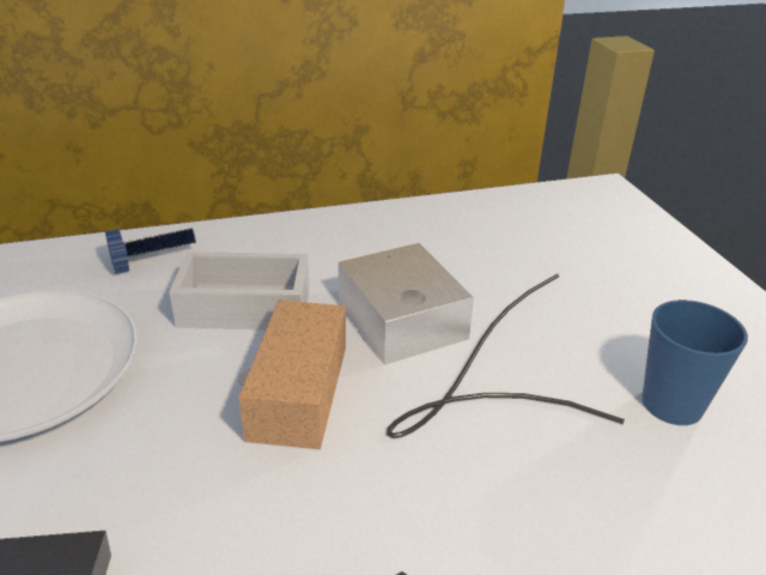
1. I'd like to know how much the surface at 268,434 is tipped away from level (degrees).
90
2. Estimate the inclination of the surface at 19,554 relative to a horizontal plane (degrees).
9
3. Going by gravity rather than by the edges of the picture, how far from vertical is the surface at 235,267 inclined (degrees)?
0
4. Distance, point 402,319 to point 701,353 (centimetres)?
25.3
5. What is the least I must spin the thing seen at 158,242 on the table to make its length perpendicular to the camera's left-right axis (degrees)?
63
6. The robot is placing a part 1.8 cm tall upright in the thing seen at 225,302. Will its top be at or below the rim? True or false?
true
